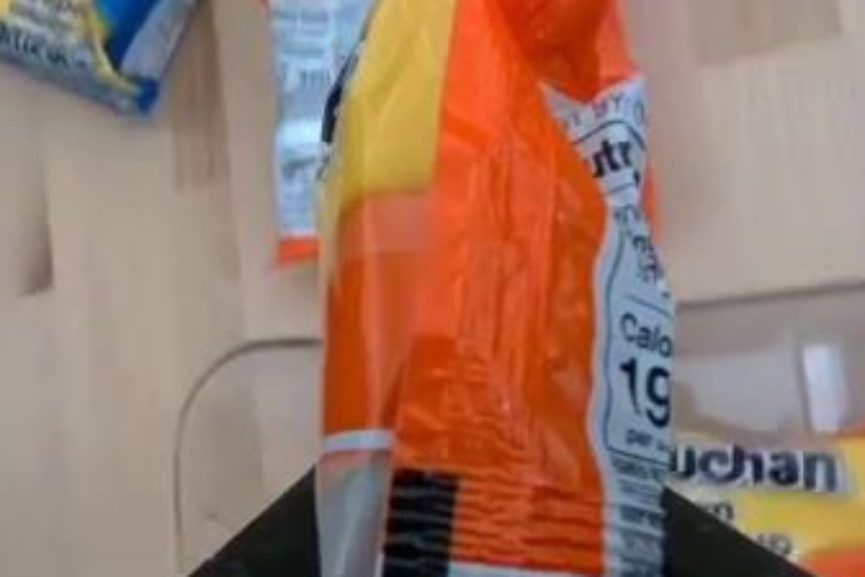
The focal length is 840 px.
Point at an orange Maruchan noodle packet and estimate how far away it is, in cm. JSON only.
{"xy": [500, 312], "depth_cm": 7.0}
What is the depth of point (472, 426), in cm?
6.7
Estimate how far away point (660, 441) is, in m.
0.07
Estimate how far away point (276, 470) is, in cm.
33.2
